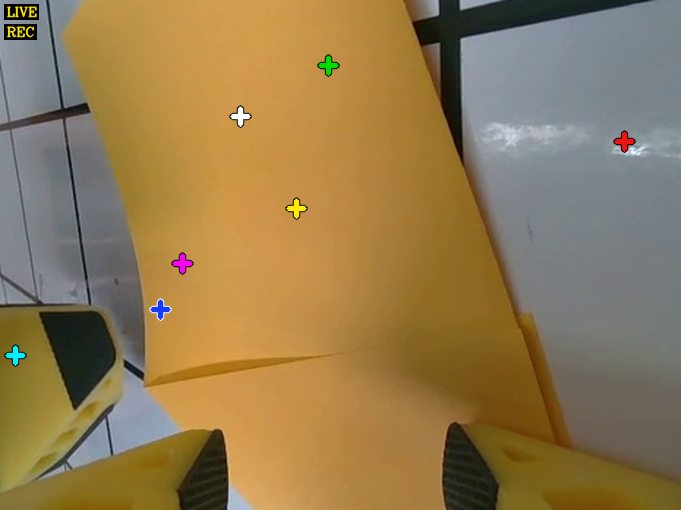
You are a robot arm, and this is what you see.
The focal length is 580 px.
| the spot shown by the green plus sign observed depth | 10.5 centimeters |
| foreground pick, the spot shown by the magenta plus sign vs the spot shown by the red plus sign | the spot shown by the red plus sign |
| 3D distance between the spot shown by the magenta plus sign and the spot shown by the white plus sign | 4.4 centimeters |
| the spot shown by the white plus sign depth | 12.4 centimeters |
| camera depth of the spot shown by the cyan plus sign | 16.3 centimeters |
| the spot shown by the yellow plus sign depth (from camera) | 11.3 centimeters |
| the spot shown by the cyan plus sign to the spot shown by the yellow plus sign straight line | 10.5 centimeters |
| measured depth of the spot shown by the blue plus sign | 15.9 centimeters |
